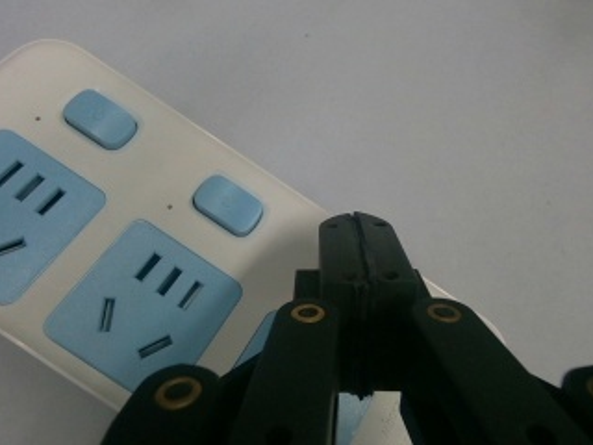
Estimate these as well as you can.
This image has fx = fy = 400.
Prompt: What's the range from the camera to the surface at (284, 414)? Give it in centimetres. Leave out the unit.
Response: 5.1

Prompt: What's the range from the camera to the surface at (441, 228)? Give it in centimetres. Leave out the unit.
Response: 15.4

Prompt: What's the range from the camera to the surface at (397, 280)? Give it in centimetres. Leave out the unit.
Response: 7.7

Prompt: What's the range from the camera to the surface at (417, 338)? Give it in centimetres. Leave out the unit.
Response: 6.9

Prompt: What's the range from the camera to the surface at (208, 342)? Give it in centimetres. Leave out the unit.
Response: 10.0

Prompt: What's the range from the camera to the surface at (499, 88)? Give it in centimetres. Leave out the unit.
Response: 18.2

